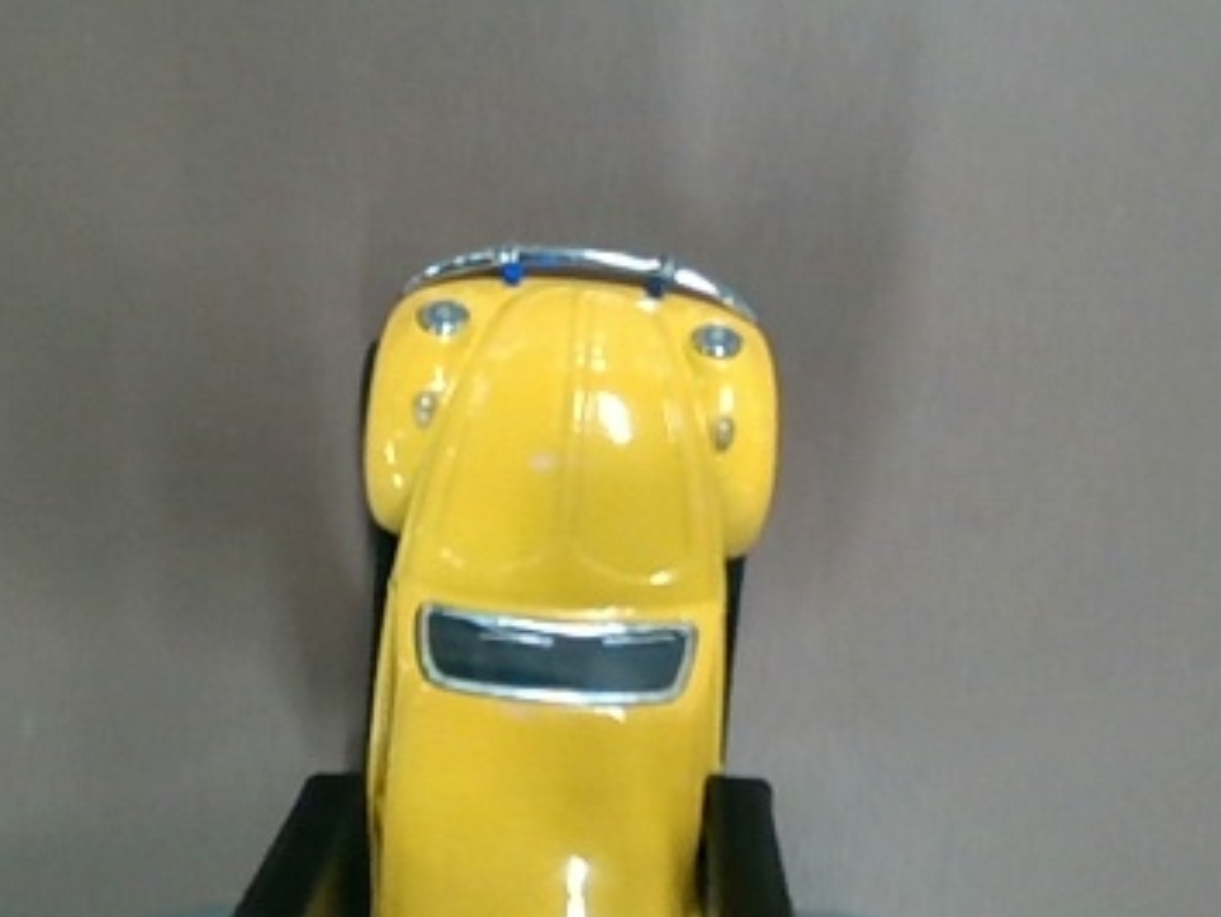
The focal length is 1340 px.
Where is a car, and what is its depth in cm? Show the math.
Position in the image: (558, 676)
Opposite edges: (375, 688), (728, 692)
Size in pixels = sqrt((728 - 375)**2 + (692 - 688)**2) = 353 px
Physical size ~ 3.8 cm
Distance from the camera = focal length * physical size / size in pixels = 1340 * 3.8 / 353 = 14.4 cm
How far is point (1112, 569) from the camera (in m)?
0.177
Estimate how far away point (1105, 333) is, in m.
0.173
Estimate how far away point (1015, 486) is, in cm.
17.5
